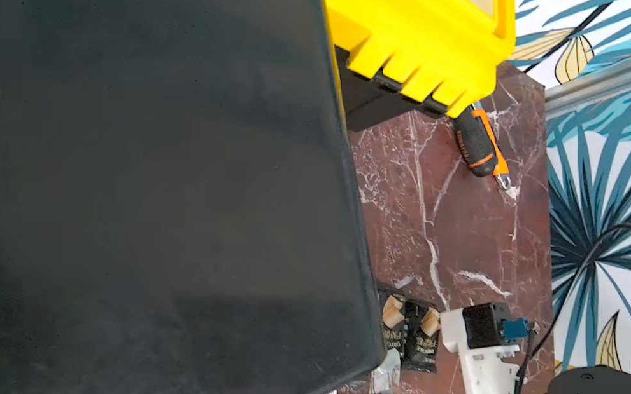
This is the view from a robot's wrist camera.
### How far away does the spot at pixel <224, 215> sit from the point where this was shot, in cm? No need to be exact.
17 centimetres

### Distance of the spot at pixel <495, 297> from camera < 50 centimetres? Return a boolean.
false

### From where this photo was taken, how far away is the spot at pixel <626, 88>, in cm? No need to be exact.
73 centimetres

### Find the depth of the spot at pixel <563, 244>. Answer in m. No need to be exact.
0.77 metres

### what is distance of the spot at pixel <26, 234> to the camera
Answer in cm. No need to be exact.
13 centimetres

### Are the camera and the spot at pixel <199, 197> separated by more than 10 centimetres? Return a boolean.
true

